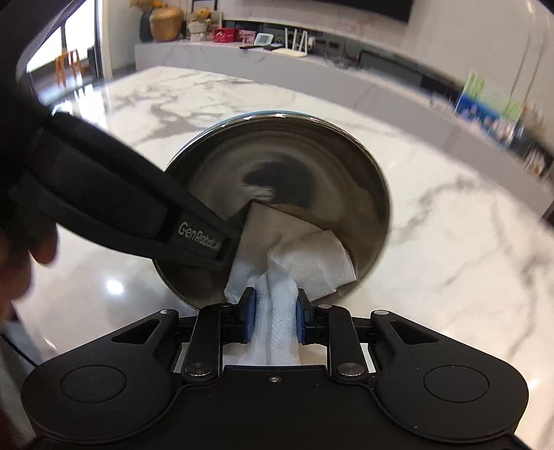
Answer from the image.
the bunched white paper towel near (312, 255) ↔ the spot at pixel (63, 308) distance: 19.4 centimeters
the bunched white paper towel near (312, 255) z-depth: 13.7 centimeters
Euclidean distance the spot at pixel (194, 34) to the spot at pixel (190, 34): 11.2 centimeters
